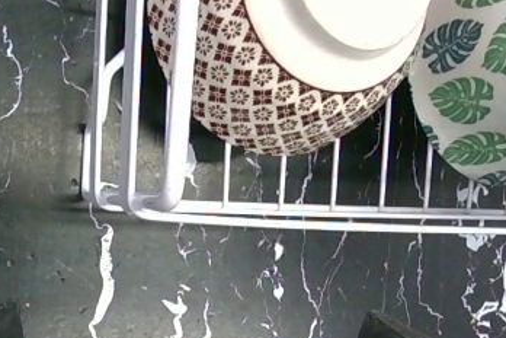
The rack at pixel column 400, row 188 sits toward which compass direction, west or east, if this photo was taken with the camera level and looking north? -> east
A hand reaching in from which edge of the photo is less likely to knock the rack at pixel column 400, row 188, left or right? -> left
